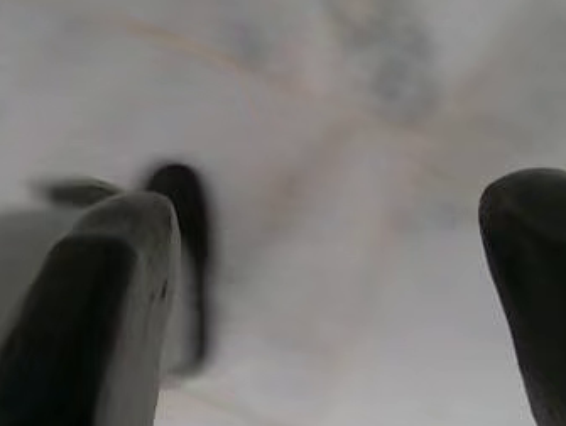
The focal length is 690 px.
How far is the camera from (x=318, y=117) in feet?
2.064

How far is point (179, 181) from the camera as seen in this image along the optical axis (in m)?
0.628

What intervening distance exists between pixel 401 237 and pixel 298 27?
21.3 centimetres

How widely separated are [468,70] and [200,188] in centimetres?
26.7

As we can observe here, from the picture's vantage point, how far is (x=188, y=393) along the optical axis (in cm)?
65.0

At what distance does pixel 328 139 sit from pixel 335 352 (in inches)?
7.81

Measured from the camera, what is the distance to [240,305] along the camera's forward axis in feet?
2.110

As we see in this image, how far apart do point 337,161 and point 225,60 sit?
13.8cm

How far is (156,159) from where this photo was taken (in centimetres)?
63.1

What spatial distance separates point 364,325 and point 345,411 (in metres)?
0.085

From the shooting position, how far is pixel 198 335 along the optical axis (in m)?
0.645

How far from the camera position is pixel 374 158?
63.3 centimetres

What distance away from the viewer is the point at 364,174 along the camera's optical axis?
0.634 m

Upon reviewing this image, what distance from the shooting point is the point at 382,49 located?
0.626m

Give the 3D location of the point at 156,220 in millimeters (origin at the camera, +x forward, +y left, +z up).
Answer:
(92, 17, -1)

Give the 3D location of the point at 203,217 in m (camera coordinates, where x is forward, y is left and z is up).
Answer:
(0.634, 0.075, -0.003)

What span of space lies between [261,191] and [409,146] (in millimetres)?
142

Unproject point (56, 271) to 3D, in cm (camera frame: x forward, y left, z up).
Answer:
(6.9, 2.3, -0.6)
